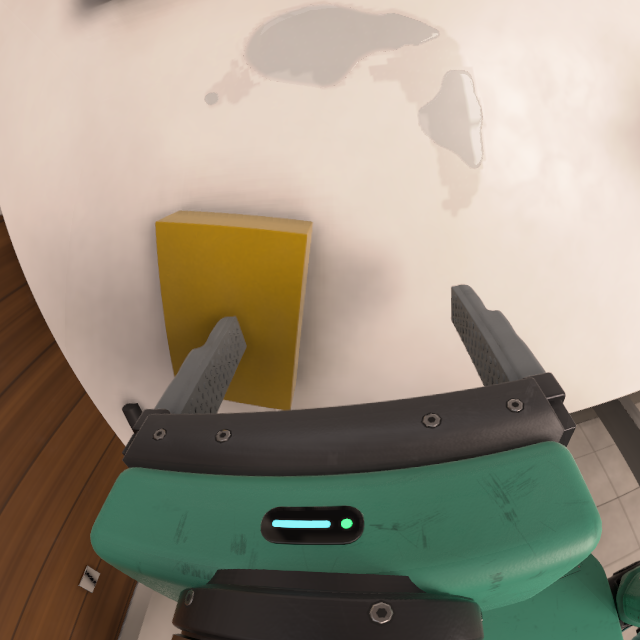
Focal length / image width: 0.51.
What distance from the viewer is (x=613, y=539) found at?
2.438ft

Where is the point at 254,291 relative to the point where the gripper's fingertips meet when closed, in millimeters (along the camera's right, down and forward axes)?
(-49, -15, 19)

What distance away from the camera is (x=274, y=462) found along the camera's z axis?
0.217 feet

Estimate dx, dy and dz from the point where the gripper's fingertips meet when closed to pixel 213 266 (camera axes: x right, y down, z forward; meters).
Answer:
(-0.073, -0.029, 0.013)

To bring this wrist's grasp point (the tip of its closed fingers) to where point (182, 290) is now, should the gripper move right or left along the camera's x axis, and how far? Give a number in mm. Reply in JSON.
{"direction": "left", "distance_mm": 96}

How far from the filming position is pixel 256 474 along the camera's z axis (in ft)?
0.21

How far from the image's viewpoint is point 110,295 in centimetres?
22.9

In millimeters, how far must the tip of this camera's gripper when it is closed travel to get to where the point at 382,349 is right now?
82

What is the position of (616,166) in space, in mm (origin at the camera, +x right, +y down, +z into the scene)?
(213, -110, 145)

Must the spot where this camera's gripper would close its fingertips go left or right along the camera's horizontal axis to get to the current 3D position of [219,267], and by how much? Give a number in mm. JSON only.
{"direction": "left", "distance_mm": 69}

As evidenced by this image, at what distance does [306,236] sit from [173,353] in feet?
0.41

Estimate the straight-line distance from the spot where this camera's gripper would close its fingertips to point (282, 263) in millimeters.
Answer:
45

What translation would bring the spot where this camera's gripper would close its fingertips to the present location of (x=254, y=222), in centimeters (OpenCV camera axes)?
(-4.9, -5.4, 1.1)

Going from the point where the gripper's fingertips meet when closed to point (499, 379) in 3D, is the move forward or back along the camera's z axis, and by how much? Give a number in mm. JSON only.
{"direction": "back", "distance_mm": 67}

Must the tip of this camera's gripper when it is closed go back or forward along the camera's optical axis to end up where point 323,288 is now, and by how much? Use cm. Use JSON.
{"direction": "forward", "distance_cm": 5.0}

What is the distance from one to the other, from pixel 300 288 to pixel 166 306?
8.9cm

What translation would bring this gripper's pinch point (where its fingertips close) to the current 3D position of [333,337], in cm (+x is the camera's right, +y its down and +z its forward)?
(-0.2, 1.4, 6.8)

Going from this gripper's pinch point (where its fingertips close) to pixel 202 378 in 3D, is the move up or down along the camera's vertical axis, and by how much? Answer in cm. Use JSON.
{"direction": "down", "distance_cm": 2.5}

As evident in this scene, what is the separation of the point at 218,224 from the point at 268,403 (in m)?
0.13

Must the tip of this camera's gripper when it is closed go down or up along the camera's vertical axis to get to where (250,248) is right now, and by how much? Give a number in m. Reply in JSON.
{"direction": "up", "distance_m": 0.038}
